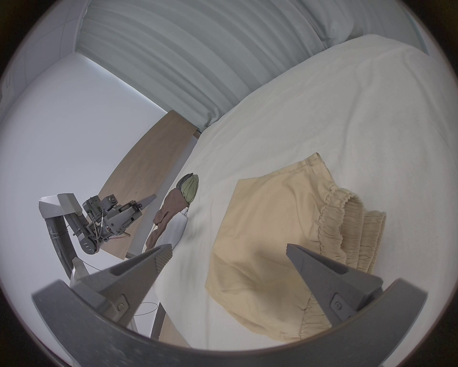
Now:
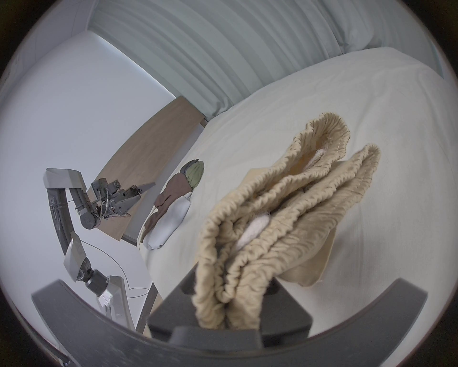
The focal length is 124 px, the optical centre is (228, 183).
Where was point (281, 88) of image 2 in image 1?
[268, 92]
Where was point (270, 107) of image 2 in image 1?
[258, 113]
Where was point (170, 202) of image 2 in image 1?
[168, 219]
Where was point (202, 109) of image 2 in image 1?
[194, 121]
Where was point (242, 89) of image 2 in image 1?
[231, 97]
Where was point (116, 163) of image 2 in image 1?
[114, 183]
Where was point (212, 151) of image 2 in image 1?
[206, 163]
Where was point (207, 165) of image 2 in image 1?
[201, 178]
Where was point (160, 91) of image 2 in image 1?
[151, 108]
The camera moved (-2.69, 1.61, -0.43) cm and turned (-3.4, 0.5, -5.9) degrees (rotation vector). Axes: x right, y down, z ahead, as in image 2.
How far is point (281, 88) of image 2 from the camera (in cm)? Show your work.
In image 1: (268, 92)
Lens distortion: too large to triangulate
Depth ~ 61.5 cm
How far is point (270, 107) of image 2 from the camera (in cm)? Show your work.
In image 1: (258, 113)
Lens distortion: too large to triangulate
Depth ~ 52.7 cm
